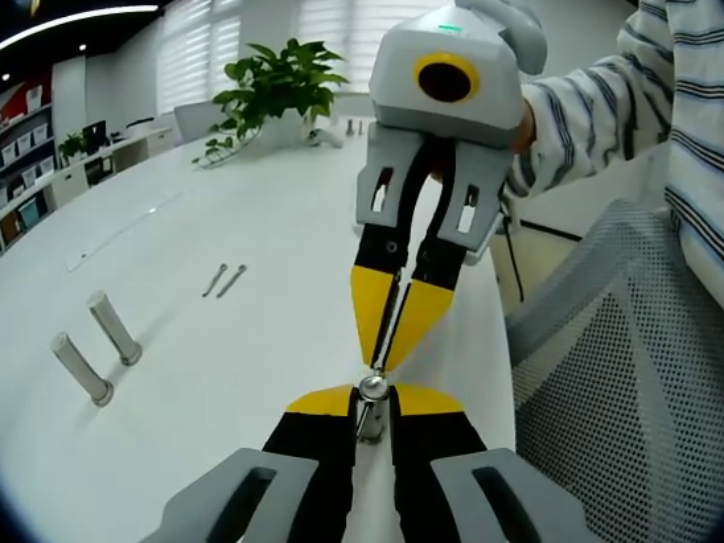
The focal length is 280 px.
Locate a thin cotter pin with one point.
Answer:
(379,363)

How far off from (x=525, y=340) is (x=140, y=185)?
853 mm

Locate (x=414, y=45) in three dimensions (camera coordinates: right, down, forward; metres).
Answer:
(0.020, -0.090, 0.084)

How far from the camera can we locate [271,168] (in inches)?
23.80

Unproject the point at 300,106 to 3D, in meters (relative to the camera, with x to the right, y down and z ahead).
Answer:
(-0.176, -0.464, 0.680)

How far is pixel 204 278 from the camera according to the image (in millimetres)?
268

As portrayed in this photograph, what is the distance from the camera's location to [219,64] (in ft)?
7.12

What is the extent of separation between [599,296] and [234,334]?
0.30 metres

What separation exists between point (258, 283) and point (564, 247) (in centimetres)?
249.8

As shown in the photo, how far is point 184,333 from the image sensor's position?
0.673 ft

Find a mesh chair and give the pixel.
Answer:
(629, 363)

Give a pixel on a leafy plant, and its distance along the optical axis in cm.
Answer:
[278,78], 58.4 cm

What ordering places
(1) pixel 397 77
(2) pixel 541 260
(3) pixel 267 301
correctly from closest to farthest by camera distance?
(1) pixel 397 77 < (3) pixel 267 301 < (2) pixel 541 260

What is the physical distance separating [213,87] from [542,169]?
348.8cm

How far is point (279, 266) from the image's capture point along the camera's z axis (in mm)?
292

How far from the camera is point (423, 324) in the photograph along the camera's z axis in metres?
0.12

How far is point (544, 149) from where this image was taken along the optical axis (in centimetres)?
16.1

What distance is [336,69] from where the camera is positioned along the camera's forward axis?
6.492 ft

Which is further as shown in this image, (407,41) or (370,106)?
(370,106)

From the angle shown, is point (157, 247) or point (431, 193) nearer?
point (157, 247)
